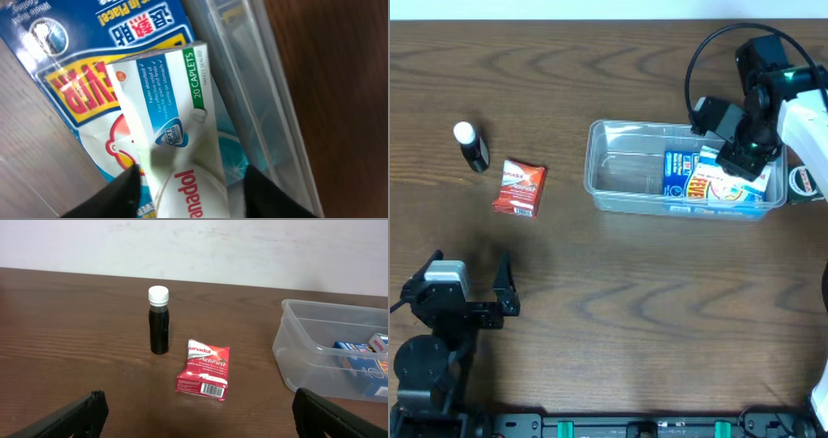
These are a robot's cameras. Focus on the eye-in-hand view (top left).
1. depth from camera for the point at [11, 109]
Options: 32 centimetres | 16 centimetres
16 centimetres
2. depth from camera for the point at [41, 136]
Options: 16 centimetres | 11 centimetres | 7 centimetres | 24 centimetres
16 centimetres
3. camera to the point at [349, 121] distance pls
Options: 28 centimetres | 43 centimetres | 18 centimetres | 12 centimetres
18 centimetres
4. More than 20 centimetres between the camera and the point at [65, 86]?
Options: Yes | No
No
